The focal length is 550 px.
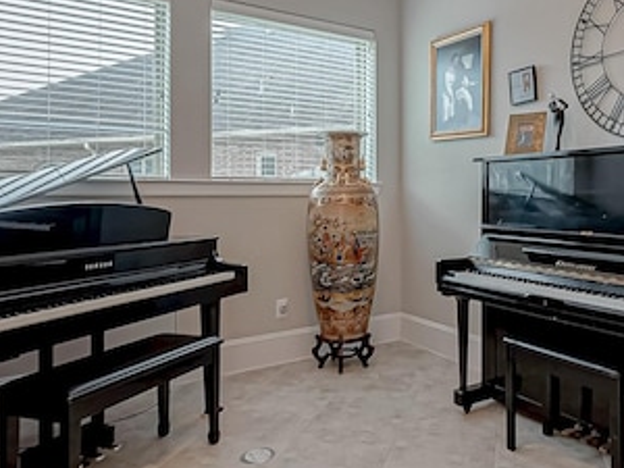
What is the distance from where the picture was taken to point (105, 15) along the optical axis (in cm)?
325

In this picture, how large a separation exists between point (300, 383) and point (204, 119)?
5.39 ft

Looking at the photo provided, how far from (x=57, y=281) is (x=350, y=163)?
1739 mm

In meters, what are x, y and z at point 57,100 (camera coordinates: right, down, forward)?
(-1.27, -0.71, 3.19)

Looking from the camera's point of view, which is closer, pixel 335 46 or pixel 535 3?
pixel 535 3

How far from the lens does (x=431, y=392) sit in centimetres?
299

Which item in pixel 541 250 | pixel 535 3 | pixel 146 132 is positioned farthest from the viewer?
pixel 146 132

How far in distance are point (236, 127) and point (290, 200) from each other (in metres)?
0.57

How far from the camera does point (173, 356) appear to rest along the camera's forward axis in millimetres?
2443

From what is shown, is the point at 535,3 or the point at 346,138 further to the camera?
the point at 346,138

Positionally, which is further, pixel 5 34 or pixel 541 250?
pixel 5 34

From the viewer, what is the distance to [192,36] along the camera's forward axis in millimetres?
3404

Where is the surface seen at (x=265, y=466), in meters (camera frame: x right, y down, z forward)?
(-0.15, 0.91, 2.36)

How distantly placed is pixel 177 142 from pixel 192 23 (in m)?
0.71

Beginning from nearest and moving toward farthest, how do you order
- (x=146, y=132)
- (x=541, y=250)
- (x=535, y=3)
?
(x=541, y=250)
(x=535, y=3)
(x=146, y=132)

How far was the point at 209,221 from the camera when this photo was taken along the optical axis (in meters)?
3.49

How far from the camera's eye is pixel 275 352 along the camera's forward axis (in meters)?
3.68

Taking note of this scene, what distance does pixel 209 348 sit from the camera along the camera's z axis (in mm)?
2608

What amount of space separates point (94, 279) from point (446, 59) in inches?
94.2

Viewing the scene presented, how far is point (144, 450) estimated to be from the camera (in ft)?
8.56

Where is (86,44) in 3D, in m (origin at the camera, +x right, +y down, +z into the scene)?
(-1.16, -1.03, 3.23)

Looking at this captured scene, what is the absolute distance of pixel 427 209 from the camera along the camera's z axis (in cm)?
372

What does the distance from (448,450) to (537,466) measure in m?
0.38
